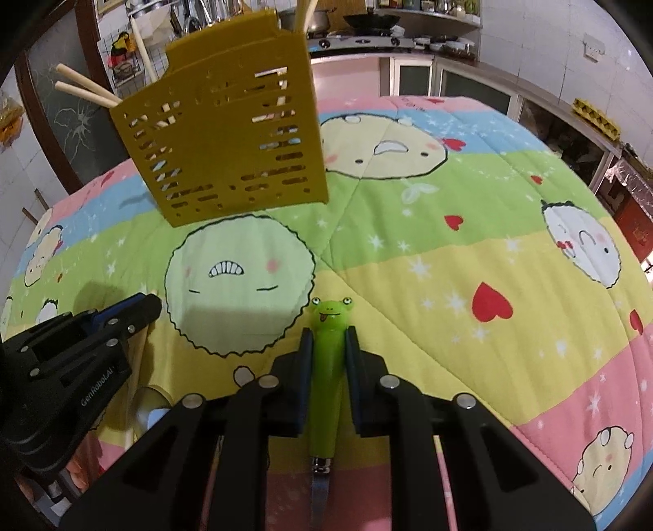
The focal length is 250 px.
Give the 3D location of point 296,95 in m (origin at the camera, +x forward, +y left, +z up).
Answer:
(0.128, 0.019, 0.107)

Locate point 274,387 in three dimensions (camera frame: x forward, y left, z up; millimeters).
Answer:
(71, 17, -37)

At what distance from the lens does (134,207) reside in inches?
9.05

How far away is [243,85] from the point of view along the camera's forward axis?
0.12 meters

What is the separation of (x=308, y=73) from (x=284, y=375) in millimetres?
158

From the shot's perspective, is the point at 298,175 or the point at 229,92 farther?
the point at 298,175

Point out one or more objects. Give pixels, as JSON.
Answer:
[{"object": "metal shank", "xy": [318, 490]}]

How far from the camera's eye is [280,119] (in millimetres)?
140

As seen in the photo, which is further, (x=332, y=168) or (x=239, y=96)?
(x=332, y=168)

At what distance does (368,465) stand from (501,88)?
137.9 cm

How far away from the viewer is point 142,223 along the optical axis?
210mm

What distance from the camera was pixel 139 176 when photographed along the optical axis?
27.2 centimetres

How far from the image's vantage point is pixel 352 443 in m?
0.10

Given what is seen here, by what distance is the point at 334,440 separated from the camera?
3.81 inches

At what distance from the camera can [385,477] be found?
83 mm

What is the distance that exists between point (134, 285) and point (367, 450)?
204mm

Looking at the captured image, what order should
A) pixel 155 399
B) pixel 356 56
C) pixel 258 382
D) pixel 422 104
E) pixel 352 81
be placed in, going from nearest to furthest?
pixel 258 382 → pixel 155 399 → pixel 422 104 → pixel 356 56 → pixel 352 81

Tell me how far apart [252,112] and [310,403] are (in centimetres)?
16.9
